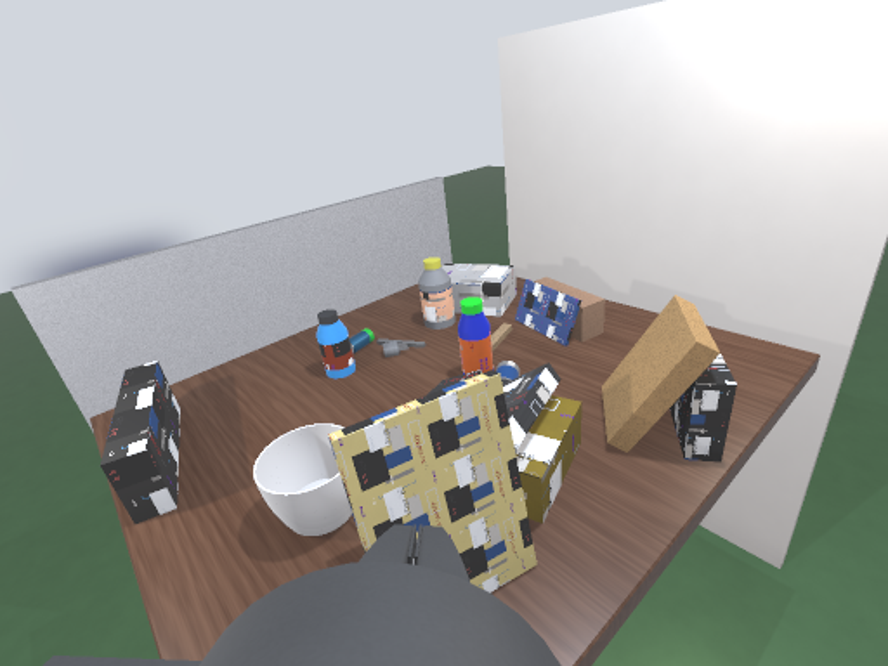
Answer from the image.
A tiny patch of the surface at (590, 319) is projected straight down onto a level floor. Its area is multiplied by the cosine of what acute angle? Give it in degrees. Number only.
90
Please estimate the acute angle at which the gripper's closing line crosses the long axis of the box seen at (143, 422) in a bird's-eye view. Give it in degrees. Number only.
62
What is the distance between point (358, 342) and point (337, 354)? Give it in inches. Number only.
3
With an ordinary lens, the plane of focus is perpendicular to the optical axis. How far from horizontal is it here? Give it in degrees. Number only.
63
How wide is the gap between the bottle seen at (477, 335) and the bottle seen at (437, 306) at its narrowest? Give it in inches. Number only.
6
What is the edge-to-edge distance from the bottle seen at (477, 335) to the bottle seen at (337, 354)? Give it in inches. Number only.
7
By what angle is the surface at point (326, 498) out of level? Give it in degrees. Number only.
84
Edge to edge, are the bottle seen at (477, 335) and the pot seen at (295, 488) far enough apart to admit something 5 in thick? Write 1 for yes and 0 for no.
1
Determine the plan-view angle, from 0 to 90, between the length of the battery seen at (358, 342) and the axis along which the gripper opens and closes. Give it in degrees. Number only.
57
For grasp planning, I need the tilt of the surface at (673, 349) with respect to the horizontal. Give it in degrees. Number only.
60
